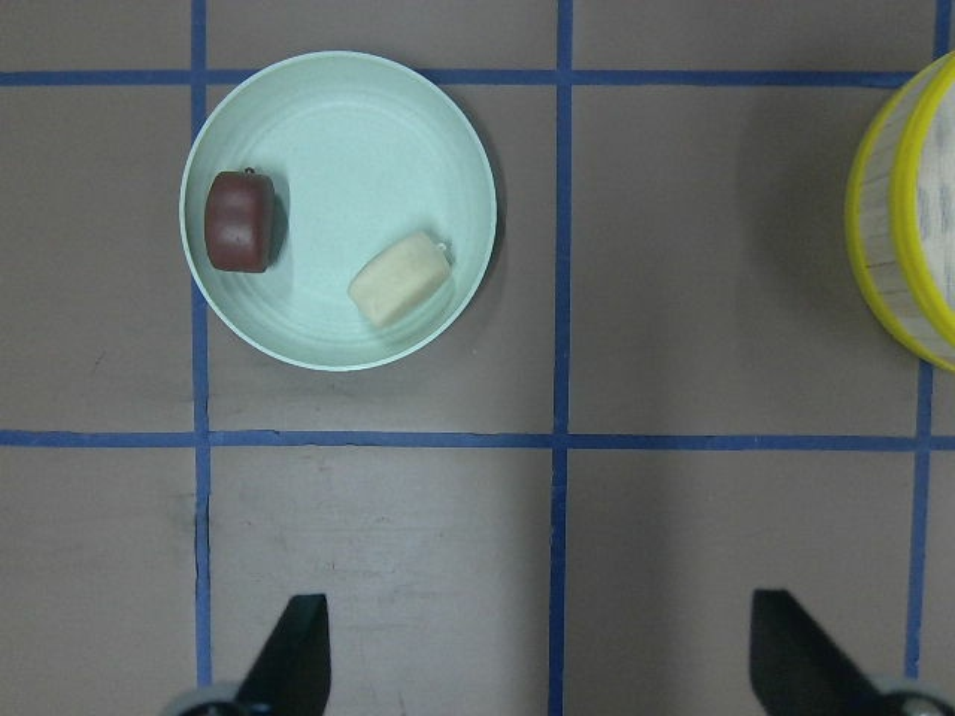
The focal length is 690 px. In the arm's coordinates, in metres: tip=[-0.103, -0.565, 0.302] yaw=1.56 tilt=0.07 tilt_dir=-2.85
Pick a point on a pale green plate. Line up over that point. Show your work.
Pale green plate: pixel (373, 157)
Spot straight below the gripper: (511, 430)
Offset right in the picture ≈ -0.088 m
Offset up in the picture ≈ 0.181 m
Picture right, in the arm's axes = (cos(yaw), sin(yaw)) = (cos(1.56), sin(1.56)) = (0.011, 1.000)
Picture up, in the arm's axes = (-sin(yaw), cos(yaw)) = (-1.000, 0.011)
Move = offset right · picture right + offset up · picture up = -0.088 · (0.011, 1.000) + 0.181 · (-1.000, 0.011) = (-0.182, -0.086) m
Target = tip + move = (-0.103, -0.565) + (-0.182, -0.086) = (-0.285, -0.651) m
Length of the move = √((-0.182)² + (-0.086)²) = 0.201 m
Lined up already (within 0.02 m)? 0.201 ≥ 0.02, so no
